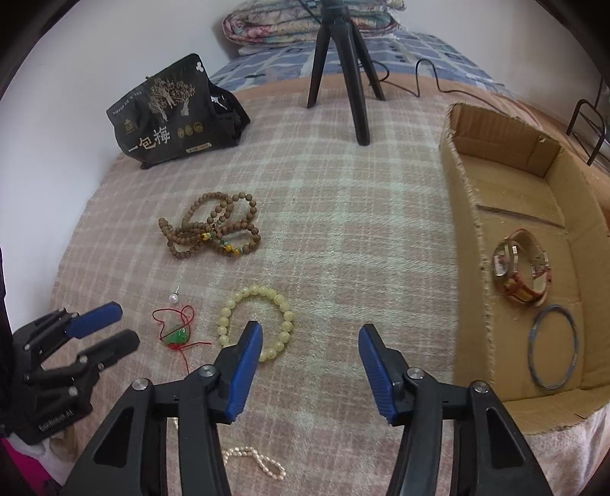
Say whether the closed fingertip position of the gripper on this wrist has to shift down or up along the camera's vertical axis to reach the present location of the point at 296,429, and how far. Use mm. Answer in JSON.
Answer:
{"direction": "down", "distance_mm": 73}

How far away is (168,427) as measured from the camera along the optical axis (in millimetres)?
140

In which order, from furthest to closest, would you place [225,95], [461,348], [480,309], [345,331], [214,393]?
1. [225,95]
2. [345,331]
3. [461,348]
4. [480,309]
5. [214,393]

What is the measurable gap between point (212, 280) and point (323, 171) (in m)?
0.147

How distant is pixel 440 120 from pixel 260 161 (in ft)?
0.807

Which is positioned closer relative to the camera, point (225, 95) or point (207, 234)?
point (207, 234)

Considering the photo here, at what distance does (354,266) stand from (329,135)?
176 mm

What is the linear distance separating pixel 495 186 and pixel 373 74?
0.221 m

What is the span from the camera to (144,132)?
0.264 meters

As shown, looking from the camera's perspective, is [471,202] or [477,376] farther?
[471,202]

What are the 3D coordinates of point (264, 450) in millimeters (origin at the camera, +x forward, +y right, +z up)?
(125, -30, -130)

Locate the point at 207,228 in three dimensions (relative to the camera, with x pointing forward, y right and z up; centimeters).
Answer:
(19.4, -8.8, 3.3)

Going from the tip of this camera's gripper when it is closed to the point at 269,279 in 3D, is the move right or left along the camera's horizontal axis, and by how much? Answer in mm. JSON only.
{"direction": "left", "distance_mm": 30}

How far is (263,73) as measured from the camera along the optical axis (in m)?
0.455

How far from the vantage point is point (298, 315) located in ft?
0.538

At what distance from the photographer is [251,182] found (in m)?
0.235

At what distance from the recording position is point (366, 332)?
0.355 ft

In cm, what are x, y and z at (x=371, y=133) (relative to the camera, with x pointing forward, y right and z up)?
(24.1, 7.6, 15.7)

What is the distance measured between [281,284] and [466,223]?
138 millimetres

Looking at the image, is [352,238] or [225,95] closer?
[352,238]

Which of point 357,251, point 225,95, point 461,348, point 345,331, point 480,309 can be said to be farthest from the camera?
point 225,95

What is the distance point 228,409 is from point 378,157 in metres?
0.245

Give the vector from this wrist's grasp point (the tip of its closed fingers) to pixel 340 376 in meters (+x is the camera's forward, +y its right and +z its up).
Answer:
(0.011, 0.021, -0.036)

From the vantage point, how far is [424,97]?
0.268 meters

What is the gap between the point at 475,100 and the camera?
0.251 metres

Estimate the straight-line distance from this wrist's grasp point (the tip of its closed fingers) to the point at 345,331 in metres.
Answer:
0.035

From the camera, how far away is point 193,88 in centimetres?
20.5
